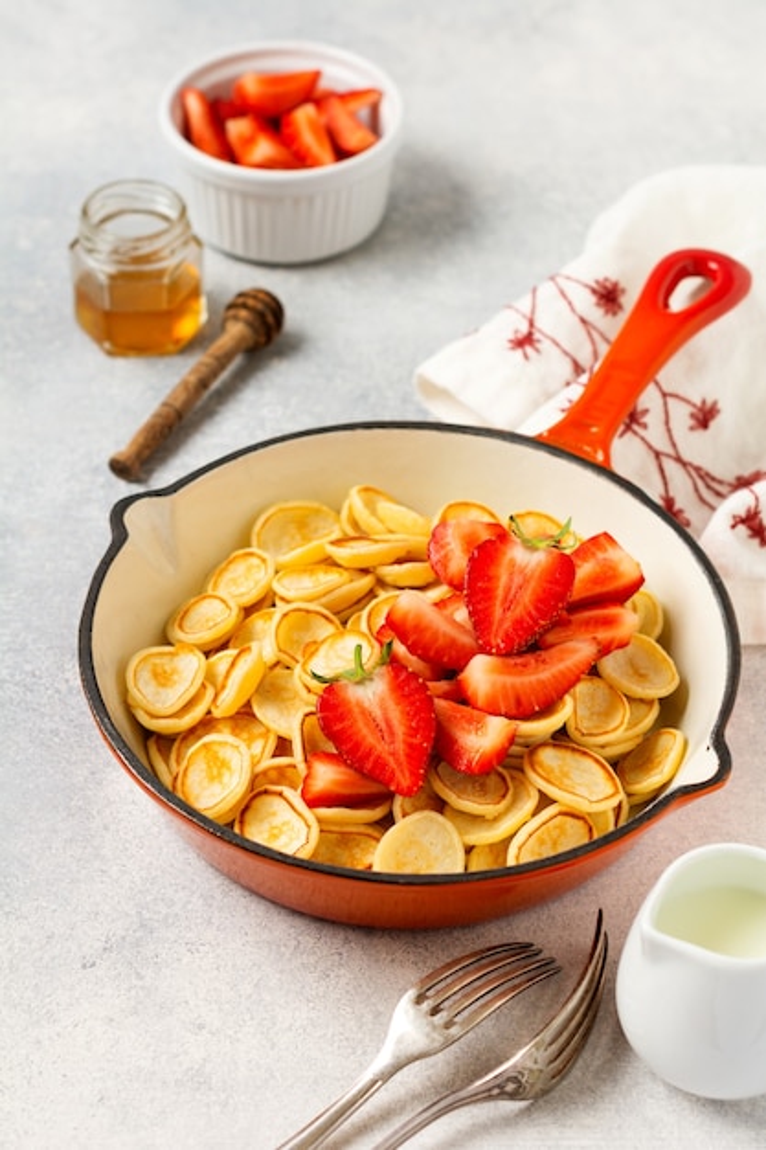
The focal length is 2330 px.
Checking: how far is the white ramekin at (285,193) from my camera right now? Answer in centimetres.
That's 89.4cm.
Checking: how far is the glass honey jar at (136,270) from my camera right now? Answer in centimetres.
That's 86.1cm.
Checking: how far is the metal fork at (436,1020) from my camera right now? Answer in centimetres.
That's 63.8cm.
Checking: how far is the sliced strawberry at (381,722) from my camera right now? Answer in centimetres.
That's 65.9cm.
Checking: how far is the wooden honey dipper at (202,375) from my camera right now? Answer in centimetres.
That's 85.2cm.
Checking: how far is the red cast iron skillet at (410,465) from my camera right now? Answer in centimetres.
That's 76.6cm.
